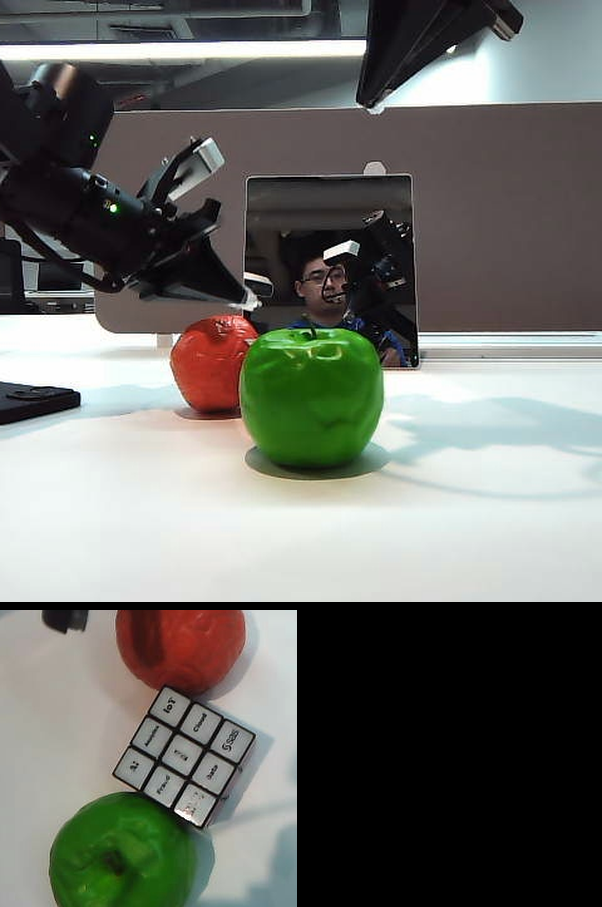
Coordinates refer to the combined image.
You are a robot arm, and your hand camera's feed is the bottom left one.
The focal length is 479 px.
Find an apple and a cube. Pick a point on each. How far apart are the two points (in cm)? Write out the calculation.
Apple: at (123, 866), depth ≈ 24.2 cm
Cube: at (185, 756), depth ≈ 25.2 cm
Gap in the image plane ≈ 6.4 cm
Depth gap = 25.2 - 24.2 = 1.0 cm
Distance = √(gap in the image plane² + depth gap²) = √(6.4² + 1.0²) = 6.5 cm
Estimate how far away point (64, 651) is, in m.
0.329
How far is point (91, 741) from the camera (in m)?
0.321
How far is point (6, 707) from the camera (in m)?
0.332
